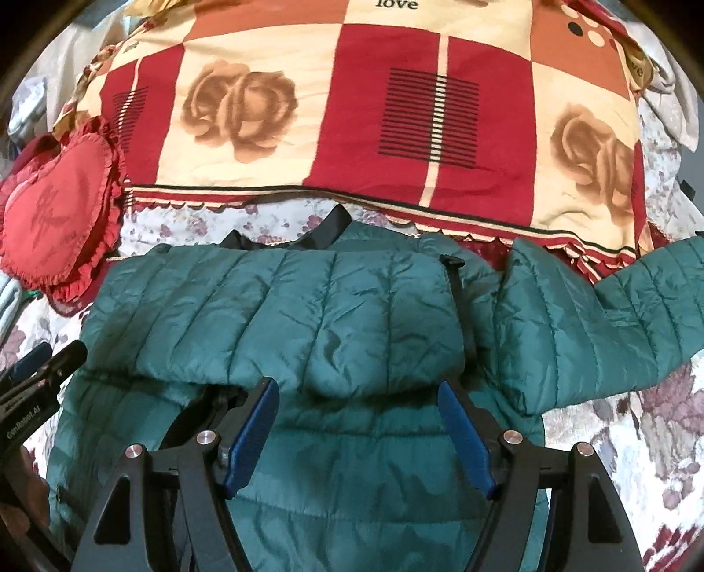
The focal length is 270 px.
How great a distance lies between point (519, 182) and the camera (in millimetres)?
259

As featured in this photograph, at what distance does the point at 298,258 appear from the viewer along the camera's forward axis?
0.755 ft

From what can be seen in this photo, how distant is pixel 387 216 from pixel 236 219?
0.658 ft

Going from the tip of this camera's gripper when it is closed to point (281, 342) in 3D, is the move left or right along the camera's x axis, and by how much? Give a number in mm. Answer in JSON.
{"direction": "left", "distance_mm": 46}

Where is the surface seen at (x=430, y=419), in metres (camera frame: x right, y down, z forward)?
(0.044, 0.062, 0.145)

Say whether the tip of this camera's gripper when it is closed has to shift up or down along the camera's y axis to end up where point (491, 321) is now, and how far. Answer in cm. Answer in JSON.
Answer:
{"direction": "up", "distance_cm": 3.0}

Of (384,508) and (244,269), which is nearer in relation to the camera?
(384,508)

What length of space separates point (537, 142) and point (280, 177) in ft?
1.076

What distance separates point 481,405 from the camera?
14.5 cm

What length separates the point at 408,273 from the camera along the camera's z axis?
201mm

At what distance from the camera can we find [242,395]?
0.526 ft

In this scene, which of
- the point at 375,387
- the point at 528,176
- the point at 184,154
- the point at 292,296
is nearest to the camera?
the point at 375,387

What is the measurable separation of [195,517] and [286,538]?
94 millimetres

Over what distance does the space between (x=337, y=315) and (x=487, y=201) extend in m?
0.231

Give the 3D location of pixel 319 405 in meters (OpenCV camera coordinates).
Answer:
(-0.021, 0.055, 0.156)

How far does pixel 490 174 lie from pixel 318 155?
8.08 inches

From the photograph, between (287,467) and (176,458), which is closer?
(176,458)

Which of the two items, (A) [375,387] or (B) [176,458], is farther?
(A) [375,387]

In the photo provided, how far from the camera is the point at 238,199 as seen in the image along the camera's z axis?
0.306 metres

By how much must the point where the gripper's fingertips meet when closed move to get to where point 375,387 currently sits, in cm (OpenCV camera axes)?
(1.1, 0.6, 2.0)

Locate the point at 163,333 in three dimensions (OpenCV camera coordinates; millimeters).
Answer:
(-144, 16, 169)

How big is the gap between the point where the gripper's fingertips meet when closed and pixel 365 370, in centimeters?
2.6

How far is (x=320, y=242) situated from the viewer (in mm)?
280

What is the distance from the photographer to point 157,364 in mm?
158

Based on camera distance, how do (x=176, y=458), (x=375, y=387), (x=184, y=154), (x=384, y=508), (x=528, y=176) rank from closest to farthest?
1. (x=176, y=458)
2. (x=384, y=508)
3. (x=375, y=387)
4. (x=528, y=176)
5. (x=184, y=154)

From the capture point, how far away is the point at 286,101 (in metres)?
0.260
